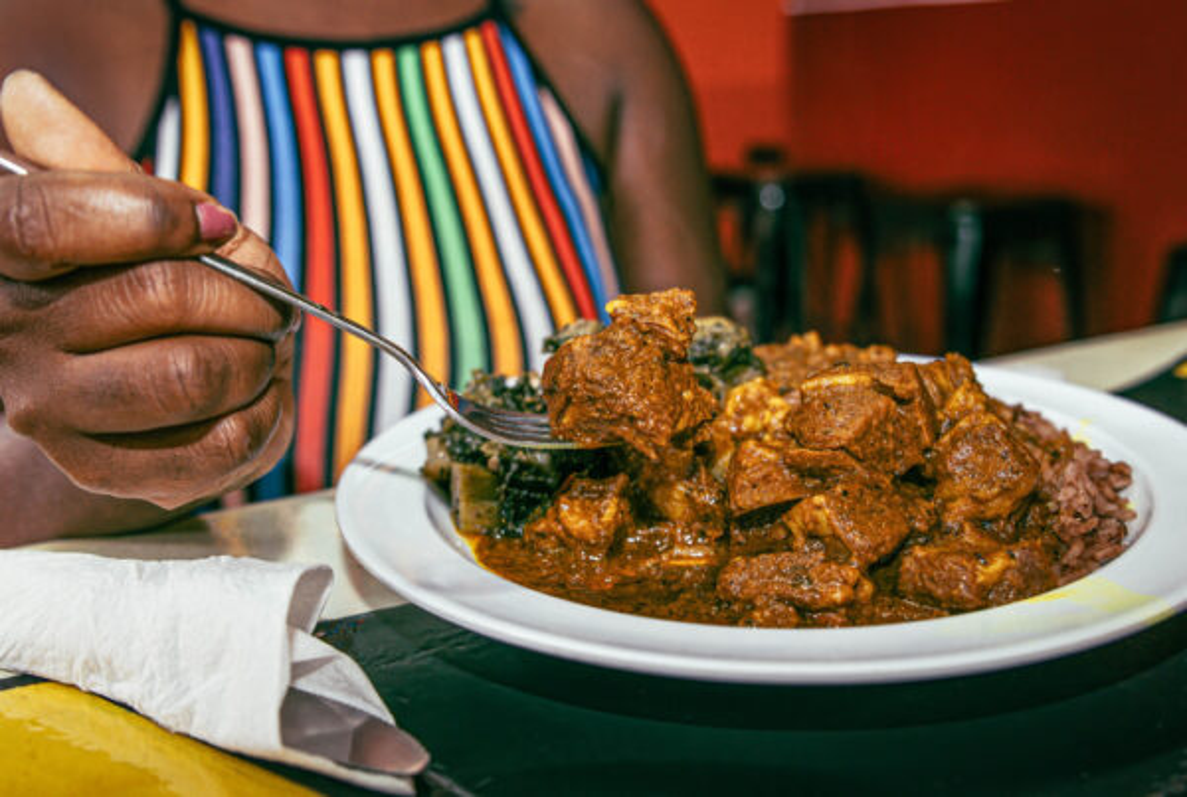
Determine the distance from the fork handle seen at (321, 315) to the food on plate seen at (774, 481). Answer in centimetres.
My estimate is 14.2 centimetres.

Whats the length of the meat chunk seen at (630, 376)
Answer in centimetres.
Roughly 5.7 centimetres at its longest.

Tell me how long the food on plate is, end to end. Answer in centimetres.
Looks like 21.4 centimetres.

